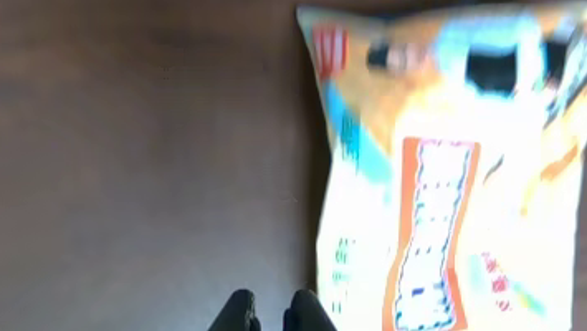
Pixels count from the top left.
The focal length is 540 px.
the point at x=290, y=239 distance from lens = 25.4 centimetres.
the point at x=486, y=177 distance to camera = 23.1 centimetres.
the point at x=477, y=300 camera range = 24.2 centimetres.
